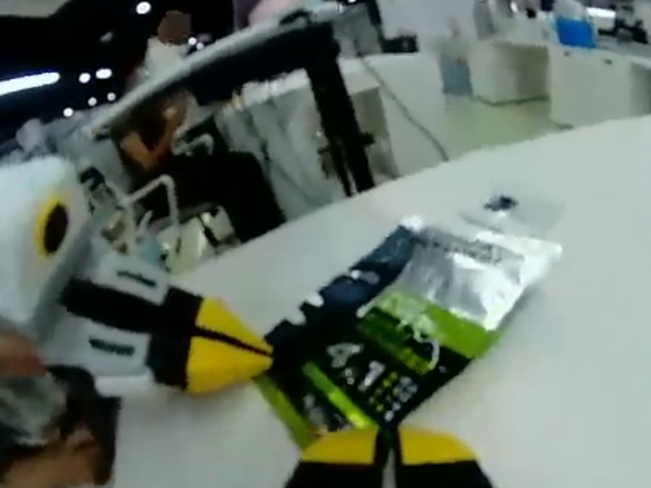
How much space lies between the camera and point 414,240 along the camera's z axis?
194mm

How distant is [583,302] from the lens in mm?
129

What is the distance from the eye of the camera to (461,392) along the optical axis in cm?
12.1

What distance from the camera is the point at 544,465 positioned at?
0.263 feet

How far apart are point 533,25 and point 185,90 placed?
122.95 inches

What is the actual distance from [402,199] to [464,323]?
5.91 inches

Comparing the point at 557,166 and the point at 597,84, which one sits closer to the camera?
the point at 557,166

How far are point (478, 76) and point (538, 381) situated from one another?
3.438 meters

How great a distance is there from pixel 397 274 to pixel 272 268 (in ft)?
0.343

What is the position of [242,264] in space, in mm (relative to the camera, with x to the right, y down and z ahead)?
(-70, 15, 268)

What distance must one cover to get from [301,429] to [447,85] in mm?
3849

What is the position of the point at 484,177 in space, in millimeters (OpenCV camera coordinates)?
(139, -64, 262)

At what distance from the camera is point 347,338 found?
0.162m

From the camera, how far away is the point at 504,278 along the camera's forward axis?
14.3cm

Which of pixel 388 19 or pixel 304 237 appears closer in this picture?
pixel 304 237

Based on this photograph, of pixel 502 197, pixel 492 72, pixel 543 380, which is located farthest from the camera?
pixel 492 72

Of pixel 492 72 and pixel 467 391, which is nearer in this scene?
pixel 467 391

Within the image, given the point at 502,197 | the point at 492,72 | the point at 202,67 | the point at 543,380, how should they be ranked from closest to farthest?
1. the point at 543,380
2. the point at 502,197
3. the point at 202,67
4. the point at 492,72

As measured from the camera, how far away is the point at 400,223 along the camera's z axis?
8.59 inches

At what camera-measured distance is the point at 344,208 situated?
285mm

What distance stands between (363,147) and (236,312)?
16.43 inches

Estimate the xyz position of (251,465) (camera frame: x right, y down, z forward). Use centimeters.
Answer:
(-4.0, 10.0, 12.4)

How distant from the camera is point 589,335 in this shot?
0.114 metres
